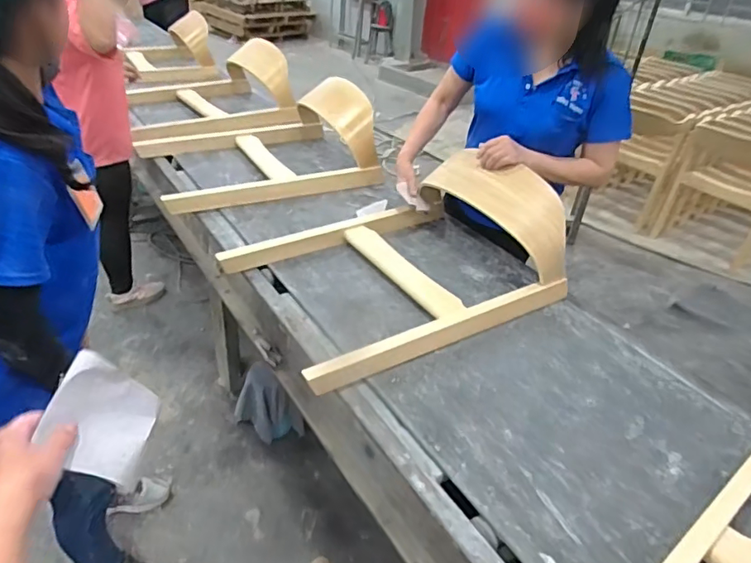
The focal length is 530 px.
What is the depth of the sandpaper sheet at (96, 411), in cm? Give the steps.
Edges: (122, 369), (65, 470)
Actual span ≈ 12.2 cm
Span in pixels = √((122 − 65)² + (470 − 369)²) = 116 px
Depth = focal length × actual span ÷ span in pixels = 530 × 12.2 ÷ 116 = 55.7 cm
